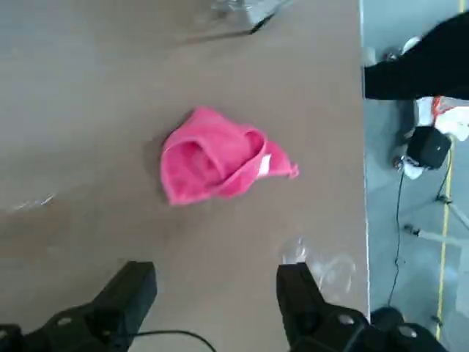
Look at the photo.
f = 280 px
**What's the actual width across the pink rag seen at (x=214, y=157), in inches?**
Close to 5.3 in.

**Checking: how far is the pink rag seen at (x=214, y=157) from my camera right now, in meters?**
0.330 m.

